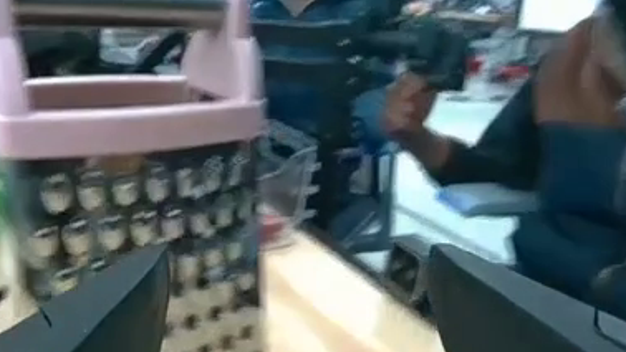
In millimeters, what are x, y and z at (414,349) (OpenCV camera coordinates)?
(76, 132, 417)

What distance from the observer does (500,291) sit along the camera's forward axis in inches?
3.42

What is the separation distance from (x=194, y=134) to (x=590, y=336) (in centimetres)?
15.9

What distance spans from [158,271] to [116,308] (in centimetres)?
1.8

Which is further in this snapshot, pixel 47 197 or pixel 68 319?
pixel 47 197

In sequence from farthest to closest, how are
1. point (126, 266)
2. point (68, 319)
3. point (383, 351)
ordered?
point (383, 351), point (126, 266), point (68, 319)

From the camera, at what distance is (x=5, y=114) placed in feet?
0.56

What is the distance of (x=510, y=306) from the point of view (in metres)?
0.08

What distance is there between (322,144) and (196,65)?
0.68 m

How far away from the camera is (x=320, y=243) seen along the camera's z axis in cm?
57.4

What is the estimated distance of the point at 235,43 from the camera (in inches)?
8.94

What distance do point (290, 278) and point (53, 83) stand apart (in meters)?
0.31

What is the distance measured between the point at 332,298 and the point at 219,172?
0.926 feet

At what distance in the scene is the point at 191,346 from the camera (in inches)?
9.12

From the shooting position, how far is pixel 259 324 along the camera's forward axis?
0.26 meters

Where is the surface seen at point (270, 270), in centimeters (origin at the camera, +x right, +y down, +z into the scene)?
(-4.2, 9.0, 51.1)

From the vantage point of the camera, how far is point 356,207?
1318 mm

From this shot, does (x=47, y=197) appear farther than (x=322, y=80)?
No

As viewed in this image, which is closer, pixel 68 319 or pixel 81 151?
pixel 68 319

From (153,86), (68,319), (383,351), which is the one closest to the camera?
(68,319)

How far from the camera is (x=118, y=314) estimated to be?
0.07 metres

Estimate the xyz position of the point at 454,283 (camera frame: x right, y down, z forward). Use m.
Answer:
(0.025, 0.019, 0.101)

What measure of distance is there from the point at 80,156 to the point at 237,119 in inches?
2.50
